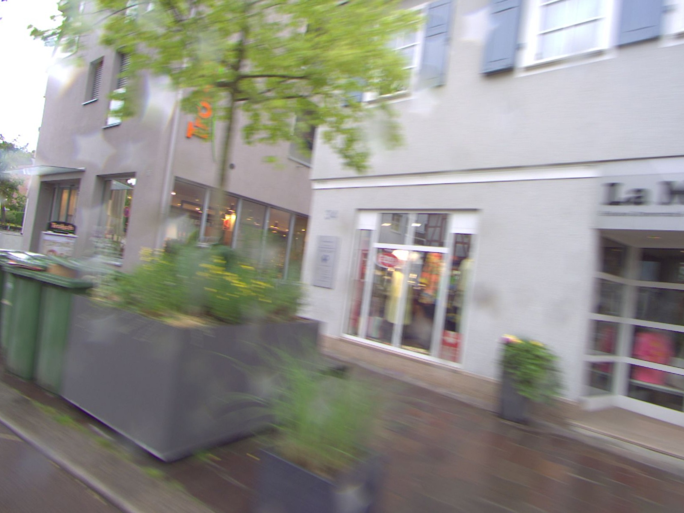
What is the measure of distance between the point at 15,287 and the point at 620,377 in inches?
281

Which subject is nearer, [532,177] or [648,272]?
[532,177]

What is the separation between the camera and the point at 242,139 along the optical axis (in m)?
4.78

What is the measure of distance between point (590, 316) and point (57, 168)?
55.6ft

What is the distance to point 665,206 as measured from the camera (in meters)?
4.27

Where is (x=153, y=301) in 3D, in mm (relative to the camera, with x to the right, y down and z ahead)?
(-1408, 326, 3257)

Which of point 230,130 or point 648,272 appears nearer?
point 230,130

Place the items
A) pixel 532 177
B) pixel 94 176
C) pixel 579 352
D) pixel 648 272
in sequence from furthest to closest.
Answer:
pixel 94 176 > pixel 648 272 > pixel 532 177 > pixel 579 352

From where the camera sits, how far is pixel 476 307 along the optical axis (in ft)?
18.4

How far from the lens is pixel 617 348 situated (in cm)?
580

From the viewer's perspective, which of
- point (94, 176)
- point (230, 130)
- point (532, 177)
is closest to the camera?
point (230, 130)

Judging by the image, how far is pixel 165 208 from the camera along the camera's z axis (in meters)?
11.0

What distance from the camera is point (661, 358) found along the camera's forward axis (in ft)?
17.7

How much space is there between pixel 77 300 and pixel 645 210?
5.58 meters

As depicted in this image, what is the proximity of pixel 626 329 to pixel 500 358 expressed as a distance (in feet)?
6.22

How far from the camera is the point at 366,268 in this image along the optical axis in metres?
8.08

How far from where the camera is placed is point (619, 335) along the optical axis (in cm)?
577

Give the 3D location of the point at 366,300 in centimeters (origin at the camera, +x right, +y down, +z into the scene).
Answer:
(41, 72, 703)

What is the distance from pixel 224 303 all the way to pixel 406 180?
4243 millimetres

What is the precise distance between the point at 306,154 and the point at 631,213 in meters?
3.76

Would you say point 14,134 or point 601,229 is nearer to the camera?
point 601,229

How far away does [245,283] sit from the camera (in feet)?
10.9

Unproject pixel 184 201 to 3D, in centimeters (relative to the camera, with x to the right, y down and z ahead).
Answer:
(-618, -207, 1718)
